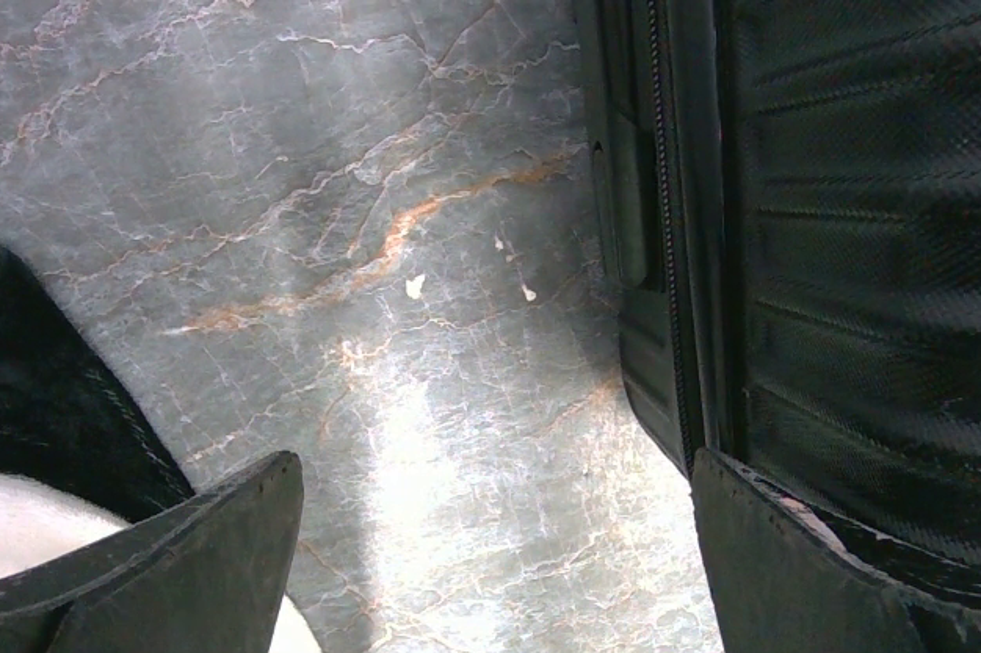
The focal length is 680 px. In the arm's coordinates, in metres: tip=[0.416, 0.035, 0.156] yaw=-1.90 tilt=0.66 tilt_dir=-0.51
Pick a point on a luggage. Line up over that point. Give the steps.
Luggage: at (925, 235)
Spot straight below the gripper: (451, 341)
Error right in the picture ~ 0.070 m
Error up in the picture ~ 0.049 m
Picture right, in the arm's axes = (cos(yaw), sin(yaw)) = (cos(-1.90), sin(-1.90)) = (-0.323, -0.946)
Picture up, in the arm's axes = (-sin(yaw), cos(yaw)) = (0.946, -0.323)
Move = error right * picture right + error up * picture up = 0.070 * (-0.323, -0.946) + 0.049 * (0.946, -0.323) = (0.024, -0.082) m
New position = tip + move = (0.416, 0.035) + (0.024, -0.082) = (0.440, -0.047) m
Distance to move = sqrt(0.024**2 + (-0.082)**2) = 0.085 m
Lined up to begin with (within 0.02 m)? 0.085 >= 0.02, so no
